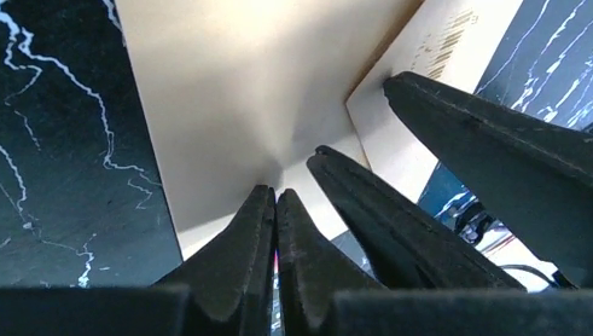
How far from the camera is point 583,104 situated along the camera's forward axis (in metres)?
0.34

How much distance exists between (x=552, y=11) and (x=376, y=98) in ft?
0.26

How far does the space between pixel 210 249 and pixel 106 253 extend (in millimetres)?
46

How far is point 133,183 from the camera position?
111mm

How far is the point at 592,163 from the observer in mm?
103

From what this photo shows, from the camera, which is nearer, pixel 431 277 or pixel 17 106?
pixel 17 106

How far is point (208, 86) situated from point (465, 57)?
9.2 centimetres

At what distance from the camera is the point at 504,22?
15.3cm

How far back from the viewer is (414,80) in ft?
0.43

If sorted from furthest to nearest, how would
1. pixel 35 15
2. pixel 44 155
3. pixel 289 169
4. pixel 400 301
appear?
1. pixel 289 169
2. pixel 44 155
3. pixel 35 15
4. pixel 400 301

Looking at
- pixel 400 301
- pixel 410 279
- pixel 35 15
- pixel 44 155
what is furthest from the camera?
pixel 410 279

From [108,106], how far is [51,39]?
19mm

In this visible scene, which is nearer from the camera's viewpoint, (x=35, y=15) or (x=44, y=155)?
(x=35, y=15)

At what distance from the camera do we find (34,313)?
3.3cm

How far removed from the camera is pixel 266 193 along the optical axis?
132mm

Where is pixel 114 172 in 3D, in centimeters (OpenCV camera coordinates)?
(-3.6, 0.1, 10.3)

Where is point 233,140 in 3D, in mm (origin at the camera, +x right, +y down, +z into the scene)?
(-14, -6, 117)

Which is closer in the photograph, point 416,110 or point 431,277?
point 431,277

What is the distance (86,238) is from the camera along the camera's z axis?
11.7 cm

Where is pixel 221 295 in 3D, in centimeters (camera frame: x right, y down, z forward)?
(-1.0, 1.8, 7.4)

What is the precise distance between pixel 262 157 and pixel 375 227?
3.4 centimetres

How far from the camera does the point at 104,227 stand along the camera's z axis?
118 millimetres
